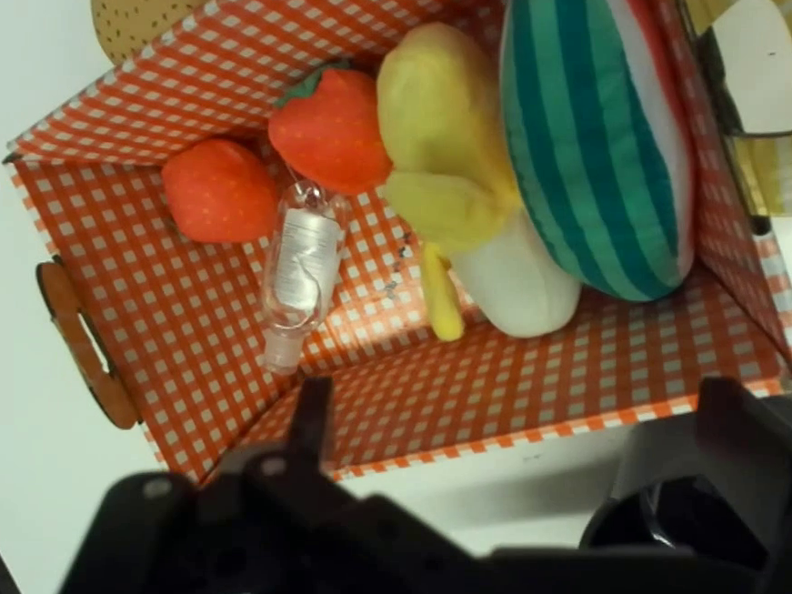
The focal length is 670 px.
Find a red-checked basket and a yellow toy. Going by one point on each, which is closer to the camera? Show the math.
Red-checked basket: at (488, 391), depth ≈ 26.8 cm
Yellow toy: at (452, 189), depth ≈ 23.8 cm
Compare the depths: 23.8 < 26.8
Answer: yellow toy
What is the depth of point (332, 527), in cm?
9.3
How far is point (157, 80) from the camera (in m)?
0.26
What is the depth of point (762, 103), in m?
0.25
